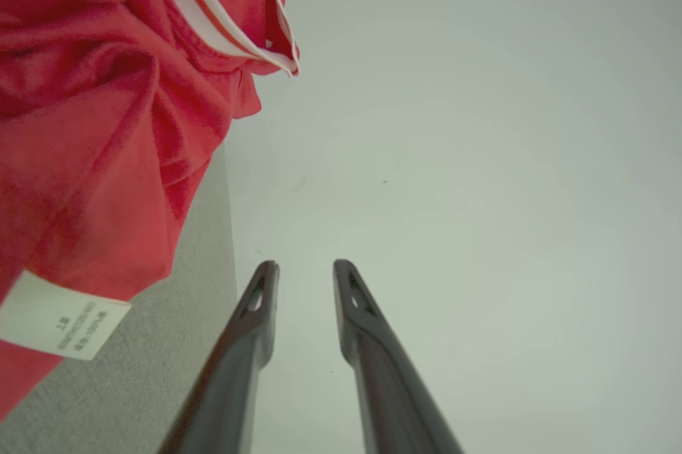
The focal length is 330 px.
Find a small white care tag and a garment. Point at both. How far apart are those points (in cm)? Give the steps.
Small white care tag: at (56, 320), depth: about 9.5 cm
Garment: at (62, 100), depth: about 8.4 cm
Difference in the image plane: about 6.3 cm
Depth difference = 9.5 - 8.4 = 1.1 cm
Total distance = sqrt(difference in the image plane^2 + depth difference^2) = sqrt(6.3^2 + 1.1^2) = 6.4 cm
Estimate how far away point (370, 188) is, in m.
0.584
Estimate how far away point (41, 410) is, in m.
0.125
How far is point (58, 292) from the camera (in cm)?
9.1
